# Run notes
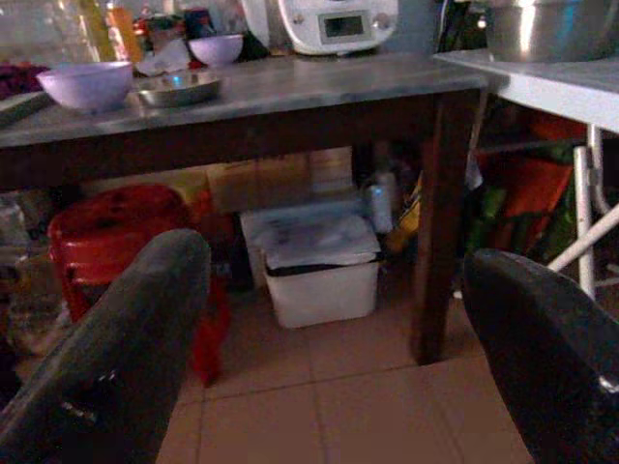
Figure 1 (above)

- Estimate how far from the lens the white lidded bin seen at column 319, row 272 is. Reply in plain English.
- The distance between the lens and the white lidded bin seen at column 319, row 272 is 1074 mm.
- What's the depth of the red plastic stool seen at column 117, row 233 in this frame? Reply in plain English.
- The z-distance from the camera to the red plastic stool seen at column 117, row 233 is 851 mm.
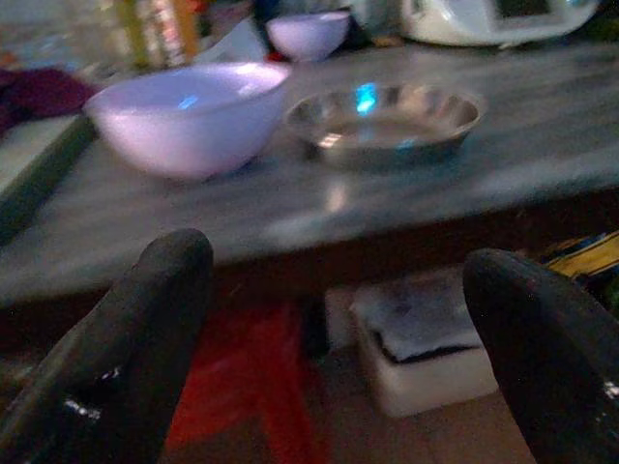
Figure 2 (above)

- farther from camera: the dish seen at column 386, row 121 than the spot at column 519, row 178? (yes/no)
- yes
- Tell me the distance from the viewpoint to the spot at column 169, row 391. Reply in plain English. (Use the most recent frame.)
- The picture puts the spot at column 169, row 391 at a depth of 75 mm.
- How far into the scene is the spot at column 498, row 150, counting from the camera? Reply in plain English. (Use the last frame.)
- Along the camera's viewing axis, the spot at column 498, row 150 is 300 mm out.
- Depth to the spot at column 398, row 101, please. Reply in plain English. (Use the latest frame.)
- Looking through the camera, the spot at column 398, row 101 is about 369 mm away.
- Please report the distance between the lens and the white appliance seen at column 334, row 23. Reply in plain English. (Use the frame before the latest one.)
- The camera sees the white appliance seen at column 334, row 23 at a depth of 930 mm.
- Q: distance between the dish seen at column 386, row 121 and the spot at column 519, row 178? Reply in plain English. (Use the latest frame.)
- Measured in 3D, the distance from the dish seen at column 386, row 121 to the spot at column 519, row 178 is 131 mm.
